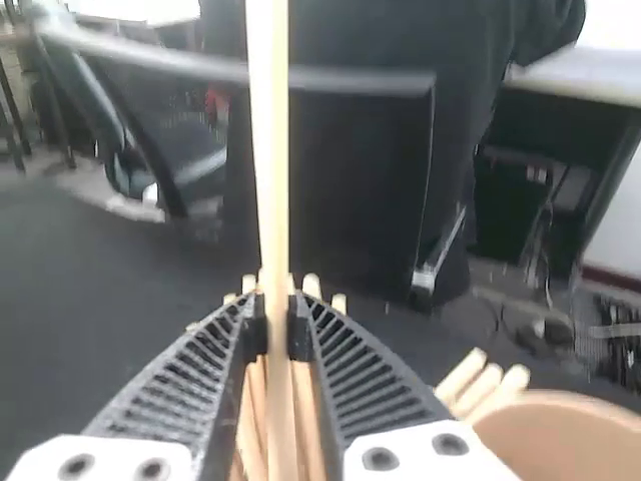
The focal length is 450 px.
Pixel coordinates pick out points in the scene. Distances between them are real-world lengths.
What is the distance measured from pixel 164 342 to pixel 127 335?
0.104 feet

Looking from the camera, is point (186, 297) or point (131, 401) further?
point (186, 297)

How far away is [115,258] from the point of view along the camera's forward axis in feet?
1.441

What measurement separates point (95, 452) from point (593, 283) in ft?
4.652

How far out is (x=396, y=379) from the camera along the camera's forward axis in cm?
9.5

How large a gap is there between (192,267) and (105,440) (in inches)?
14.49

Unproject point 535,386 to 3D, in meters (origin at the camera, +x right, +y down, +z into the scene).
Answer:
(0.165, 0.114, 0.341)

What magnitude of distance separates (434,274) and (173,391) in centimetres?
38.0

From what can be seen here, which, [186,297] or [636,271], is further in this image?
[636,271]

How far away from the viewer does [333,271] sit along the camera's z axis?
17.66 inches

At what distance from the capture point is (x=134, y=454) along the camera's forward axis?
7.3 centimetres

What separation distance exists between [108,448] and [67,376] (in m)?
0.307

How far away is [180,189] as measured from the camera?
0.588m

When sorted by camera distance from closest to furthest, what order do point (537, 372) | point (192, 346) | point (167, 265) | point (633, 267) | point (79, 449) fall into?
1. point (79, 449)
2. point (192, 346)
3. point (537, 372)
4. point (167, 265)
5. point (633, 267)

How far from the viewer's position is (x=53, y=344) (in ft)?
1.169

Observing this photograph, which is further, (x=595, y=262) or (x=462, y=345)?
(x=595, y=262)

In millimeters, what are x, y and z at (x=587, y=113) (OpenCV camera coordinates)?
(492, -217, 824)

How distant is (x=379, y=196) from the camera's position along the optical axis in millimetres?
386

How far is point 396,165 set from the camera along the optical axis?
36.2cm

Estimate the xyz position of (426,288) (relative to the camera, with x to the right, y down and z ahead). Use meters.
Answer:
(0.106, 0.052, 0.432)

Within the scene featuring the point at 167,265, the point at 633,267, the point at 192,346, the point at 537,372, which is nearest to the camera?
the point at 192,346

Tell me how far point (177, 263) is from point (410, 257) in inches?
8.64

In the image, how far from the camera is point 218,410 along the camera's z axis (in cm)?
8.7
